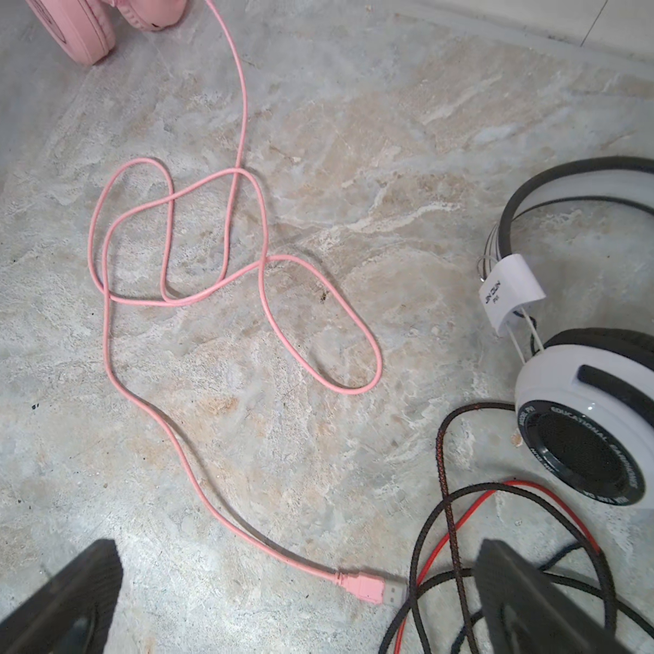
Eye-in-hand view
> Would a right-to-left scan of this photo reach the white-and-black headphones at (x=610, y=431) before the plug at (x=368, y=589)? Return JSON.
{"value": "yes"}
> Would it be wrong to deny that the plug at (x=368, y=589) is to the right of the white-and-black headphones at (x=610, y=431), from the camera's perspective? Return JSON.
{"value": "no"}
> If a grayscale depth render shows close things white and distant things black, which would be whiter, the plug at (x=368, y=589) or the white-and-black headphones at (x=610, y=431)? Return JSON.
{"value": "the white-and-black headphones"}
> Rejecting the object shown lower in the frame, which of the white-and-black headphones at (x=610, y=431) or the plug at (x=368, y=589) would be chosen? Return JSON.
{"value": "the white-and-black headphones"}
